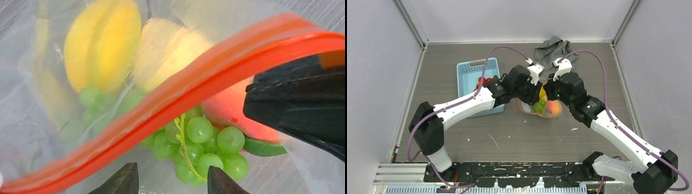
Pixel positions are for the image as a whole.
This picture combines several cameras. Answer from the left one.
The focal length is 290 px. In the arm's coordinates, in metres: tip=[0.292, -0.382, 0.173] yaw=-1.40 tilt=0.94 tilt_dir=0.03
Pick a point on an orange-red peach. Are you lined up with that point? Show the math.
Orange-red peach: pixel (235, 110)
Where the gripper would land if it went straight down: (145, 160)
Error right in the image ≈ 0.044 m
Error up in the image ≈ 0.036 m
Image right, in the arm's axes = (cos(yaw), sin(yaw)) = (cos(-1.40), sin(-1.40)) = (0.170, -0.985)
Image up, in the arm's axes = (-sin(yaw), cos(yaw)) = (0.985, 0.170)
Move = error right · image right + error up · image up = 0.044 · (0.170, -0.985) + 0.036 · (0.985, 0.170) = (0.043, -0.037) m
New position = tip + move = (0.292, -0.382) + (0.043, -0.037) = (0.335, -0.419) m
Length of the move = √(0.043² + (-0.037)²) = 0.057 m
Lined up (within 0.02 m)? 0.057 ≥ 0.02, so no
